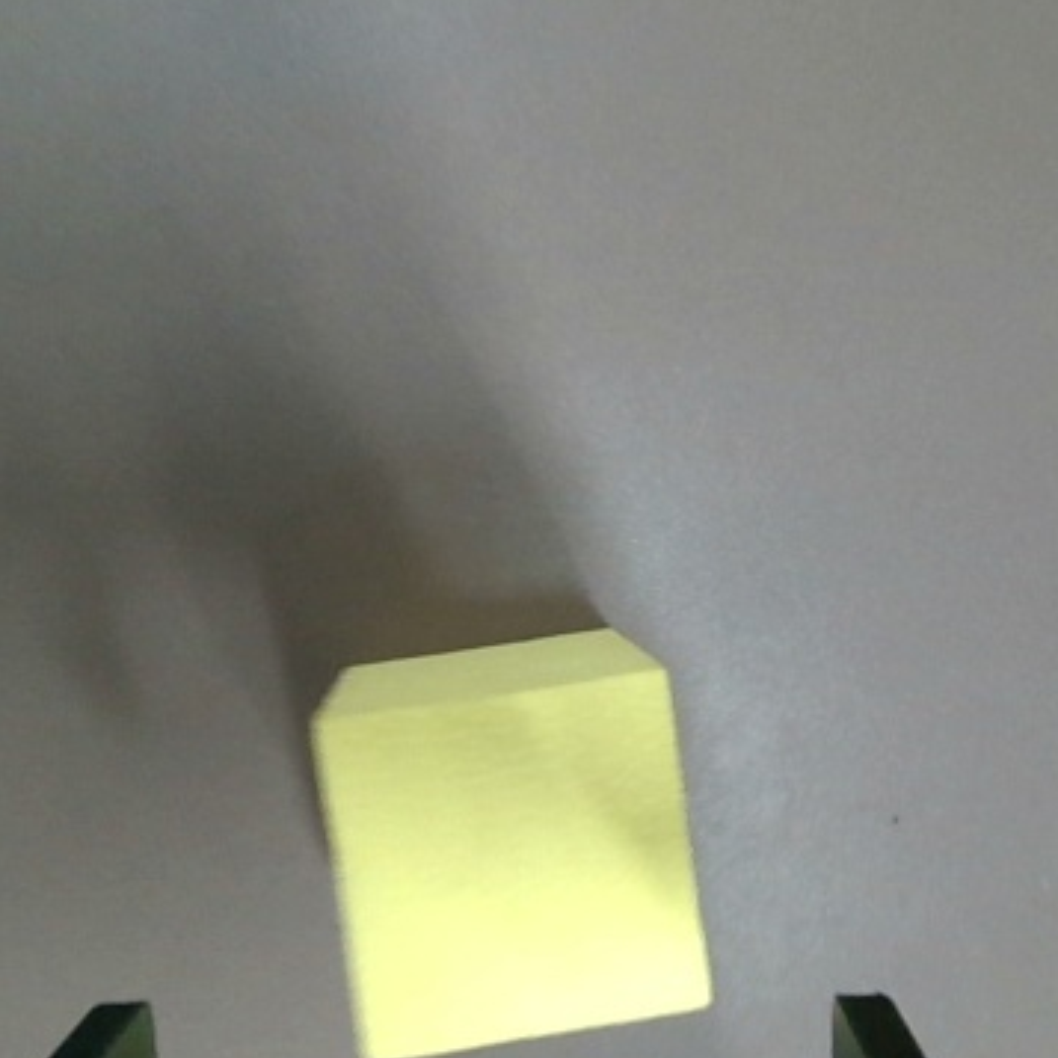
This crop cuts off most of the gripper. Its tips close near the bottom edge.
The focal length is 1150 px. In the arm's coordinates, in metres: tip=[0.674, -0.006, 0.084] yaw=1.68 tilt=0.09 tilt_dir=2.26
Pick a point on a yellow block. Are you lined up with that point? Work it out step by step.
Yellow block: pixel (508, 854)
Spot straight below the gripper: (493, 940)
Gap right in the picture ≈ 0.004 m
Gap up in the picture ≈ 0.015 m
Picture right, in the arm's axes = (cos(yaw), sin(yaw)) = (cos(1.68), sin(1.68)) = (-0.109, 0.994)
Picture up, in the arm's axes = (-sin(yaw), cos(yaw)) = (-0.994, -0.109)
Move = gap right × picture right + gap up × picture up = 0.004 × (-0.109, 0.994) + 0.015 × (-0.994, -0.109) = (-0.015, 0.002) m
Target = tip + move = (0.674, -0.006) + (-0.015, 0.002) = (0.659, -0.004) m
Distance to move = √((-0.015)² + 0.002²) = 0.015 m
Lined up (within 0.02 m)? 0.015 < 0.02, so yes
